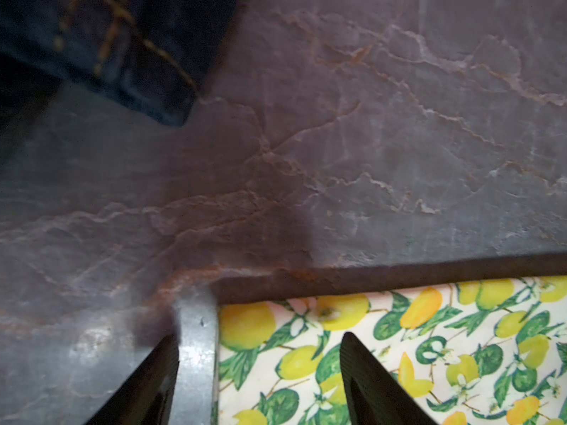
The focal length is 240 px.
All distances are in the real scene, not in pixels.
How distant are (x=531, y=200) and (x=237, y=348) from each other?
6.95 inches

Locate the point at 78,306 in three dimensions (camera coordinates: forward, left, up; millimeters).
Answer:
(83, 77, -33)

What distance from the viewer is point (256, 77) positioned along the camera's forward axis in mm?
90

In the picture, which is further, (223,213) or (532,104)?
(532,104)

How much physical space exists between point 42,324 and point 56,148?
2.38 inches

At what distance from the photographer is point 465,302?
0.135 meters

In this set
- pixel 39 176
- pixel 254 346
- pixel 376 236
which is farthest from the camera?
pixel 376 236

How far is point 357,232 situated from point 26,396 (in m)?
0.148

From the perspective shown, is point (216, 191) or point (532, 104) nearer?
point (216, 191)

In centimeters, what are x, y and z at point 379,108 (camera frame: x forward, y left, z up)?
(10.9, -4.1, 4.2)

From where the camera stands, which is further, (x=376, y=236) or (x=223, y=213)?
(x=376, y=236)

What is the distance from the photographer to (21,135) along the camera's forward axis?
68 millimetres

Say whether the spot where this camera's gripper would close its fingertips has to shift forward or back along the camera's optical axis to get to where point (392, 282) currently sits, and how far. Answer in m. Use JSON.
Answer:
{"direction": "forward", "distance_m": 0.035}

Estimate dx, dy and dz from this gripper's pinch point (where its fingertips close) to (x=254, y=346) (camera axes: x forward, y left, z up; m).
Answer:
(0.004, 0.001, -0.001)

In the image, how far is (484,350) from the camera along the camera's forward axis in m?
0.155

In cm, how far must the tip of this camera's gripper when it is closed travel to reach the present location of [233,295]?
2.2

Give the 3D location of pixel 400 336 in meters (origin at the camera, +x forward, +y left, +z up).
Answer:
(0.129, -0.058, -0.059)

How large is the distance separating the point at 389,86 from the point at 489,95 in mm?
57

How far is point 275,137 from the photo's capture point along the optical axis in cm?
9.6

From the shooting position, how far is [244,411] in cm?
10.4

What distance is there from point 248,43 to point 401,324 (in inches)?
5.37

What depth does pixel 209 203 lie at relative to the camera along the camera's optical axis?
92 millimetres

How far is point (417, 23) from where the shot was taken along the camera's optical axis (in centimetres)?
10.8

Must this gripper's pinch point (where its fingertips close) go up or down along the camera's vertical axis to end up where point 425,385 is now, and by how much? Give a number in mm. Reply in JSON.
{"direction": "down", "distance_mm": 42}

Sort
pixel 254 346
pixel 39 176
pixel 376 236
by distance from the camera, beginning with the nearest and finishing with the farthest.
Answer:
pixel 39 176 → pixel 254 346 → pixel 376 236

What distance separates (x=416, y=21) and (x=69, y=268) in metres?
0.167

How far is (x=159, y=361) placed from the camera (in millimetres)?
75
